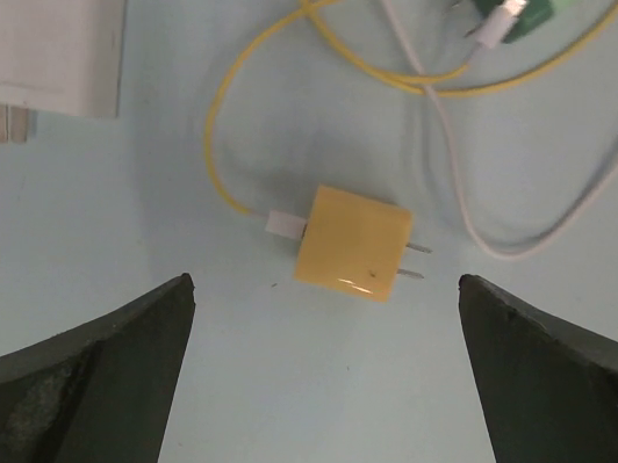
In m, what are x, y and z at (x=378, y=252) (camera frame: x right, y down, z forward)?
(0.029, 0.009, 0.186)

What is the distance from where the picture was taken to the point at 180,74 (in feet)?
0.661

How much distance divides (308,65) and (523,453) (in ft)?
0.545

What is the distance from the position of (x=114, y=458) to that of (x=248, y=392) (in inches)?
5.33

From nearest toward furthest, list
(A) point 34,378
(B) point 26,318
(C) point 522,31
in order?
(A) point 34,378 → (C) point 522,31 → (B) point 26,318

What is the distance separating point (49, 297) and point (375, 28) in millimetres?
197

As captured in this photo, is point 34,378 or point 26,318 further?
point 26,318

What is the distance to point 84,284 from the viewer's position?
0.221m

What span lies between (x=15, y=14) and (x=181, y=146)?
0.246ft

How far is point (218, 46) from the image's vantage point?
199mm

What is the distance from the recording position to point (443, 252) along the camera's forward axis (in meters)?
0.213

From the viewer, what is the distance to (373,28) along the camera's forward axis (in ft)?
0.641

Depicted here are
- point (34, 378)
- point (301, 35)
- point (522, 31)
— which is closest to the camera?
point (34, 378)

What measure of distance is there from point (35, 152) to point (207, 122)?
8.0cm

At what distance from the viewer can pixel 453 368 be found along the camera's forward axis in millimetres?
224

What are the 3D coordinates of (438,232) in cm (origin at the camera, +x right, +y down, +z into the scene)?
(6.1, 0.1, 21.1)

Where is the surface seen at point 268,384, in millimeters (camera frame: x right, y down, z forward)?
(-20, 77, 228)

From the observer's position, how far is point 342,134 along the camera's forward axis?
0.671ft

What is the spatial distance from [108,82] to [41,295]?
107 mm

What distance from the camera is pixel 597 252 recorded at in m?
0.211

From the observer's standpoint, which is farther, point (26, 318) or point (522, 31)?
point (26, 318)

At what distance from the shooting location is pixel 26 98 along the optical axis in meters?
0.175
